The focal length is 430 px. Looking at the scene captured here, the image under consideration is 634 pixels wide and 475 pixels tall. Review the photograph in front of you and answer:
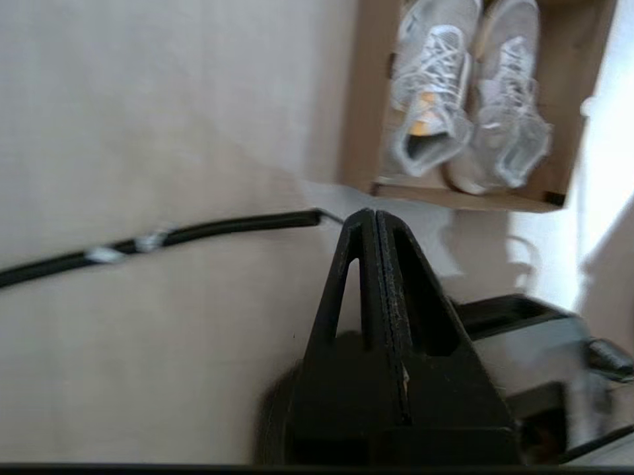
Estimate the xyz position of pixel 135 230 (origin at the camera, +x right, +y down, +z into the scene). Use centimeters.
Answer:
(-23.8, -0.9, 57.2)

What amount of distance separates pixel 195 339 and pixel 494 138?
1.633 feet

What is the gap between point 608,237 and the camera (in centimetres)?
89.5

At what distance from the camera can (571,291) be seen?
0.884m

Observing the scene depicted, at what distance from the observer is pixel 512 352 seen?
1.547 feet

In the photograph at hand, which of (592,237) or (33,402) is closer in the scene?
(33,402)

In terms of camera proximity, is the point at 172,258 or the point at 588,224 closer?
the point at 172,258

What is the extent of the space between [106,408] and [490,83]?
0.687 m

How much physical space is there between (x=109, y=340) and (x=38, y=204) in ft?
0.653

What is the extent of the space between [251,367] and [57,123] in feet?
1.379

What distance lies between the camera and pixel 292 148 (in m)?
0.614

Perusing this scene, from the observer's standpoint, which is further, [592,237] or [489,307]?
[592,237]

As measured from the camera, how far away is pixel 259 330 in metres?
0.664

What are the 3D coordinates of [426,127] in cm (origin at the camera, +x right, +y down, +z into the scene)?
(13.0, -13.1, 51.0)

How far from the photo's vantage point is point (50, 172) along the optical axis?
52.4 centimetres

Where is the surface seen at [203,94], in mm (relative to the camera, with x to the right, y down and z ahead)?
(-145, -182, 558)

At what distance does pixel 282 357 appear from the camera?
0.684 m

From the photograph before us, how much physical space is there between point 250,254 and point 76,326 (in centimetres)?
24.5

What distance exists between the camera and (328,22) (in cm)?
58.5

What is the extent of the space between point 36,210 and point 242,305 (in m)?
0.286

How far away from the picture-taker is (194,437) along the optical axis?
2.223 feet
